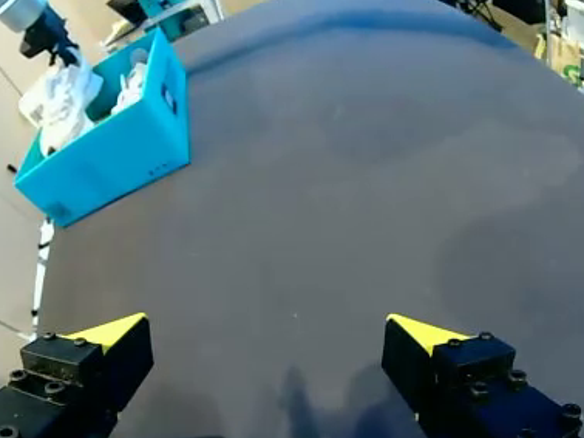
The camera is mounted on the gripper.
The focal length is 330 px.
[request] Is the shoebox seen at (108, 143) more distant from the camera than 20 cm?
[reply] Yes
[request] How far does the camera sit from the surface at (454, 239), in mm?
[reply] Roughly 310 mm from the viewpoint.
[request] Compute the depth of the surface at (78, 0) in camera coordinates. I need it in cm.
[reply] 169.0 cm from the camera.
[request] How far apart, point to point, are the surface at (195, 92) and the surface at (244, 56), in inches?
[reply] About 5.6 in.
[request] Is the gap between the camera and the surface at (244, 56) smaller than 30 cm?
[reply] No
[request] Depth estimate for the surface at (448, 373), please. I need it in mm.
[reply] 70 mm from the camera.
